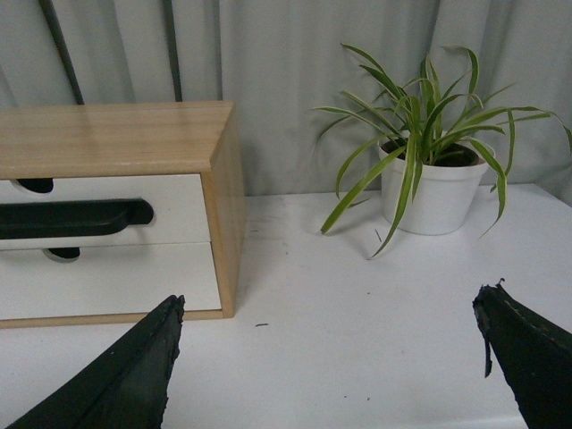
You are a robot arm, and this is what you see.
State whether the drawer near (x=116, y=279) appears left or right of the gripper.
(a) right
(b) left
(b) left
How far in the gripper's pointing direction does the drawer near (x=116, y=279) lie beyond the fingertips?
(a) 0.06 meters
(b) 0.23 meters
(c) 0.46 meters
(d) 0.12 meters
(b) 0.23 meters
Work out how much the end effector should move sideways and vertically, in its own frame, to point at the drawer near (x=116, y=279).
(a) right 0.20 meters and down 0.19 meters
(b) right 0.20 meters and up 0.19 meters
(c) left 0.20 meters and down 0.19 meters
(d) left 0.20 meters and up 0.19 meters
(c) left 0.20 meters and down 0.19 meters
